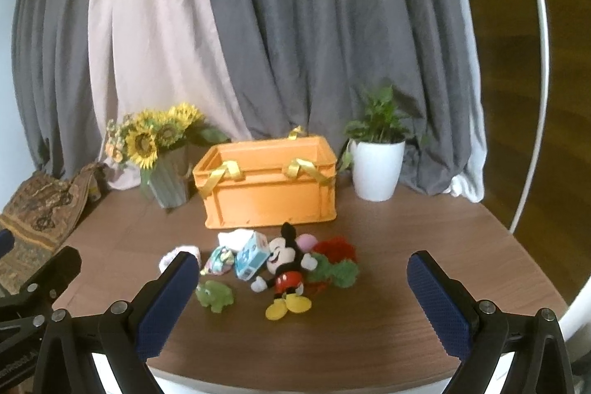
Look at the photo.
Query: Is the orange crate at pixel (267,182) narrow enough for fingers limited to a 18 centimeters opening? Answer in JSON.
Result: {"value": false}
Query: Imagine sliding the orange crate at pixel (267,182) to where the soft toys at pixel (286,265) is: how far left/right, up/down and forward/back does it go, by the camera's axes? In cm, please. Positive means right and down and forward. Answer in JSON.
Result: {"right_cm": 4.3, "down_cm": 12.4, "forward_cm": -12.0}
